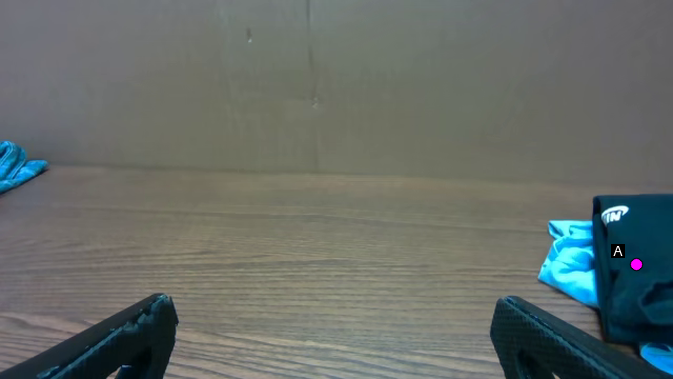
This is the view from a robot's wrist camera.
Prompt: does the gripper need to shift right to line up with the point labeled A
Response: yes

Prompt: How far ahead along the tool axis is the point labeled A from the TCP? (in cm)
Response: 17.0 cm

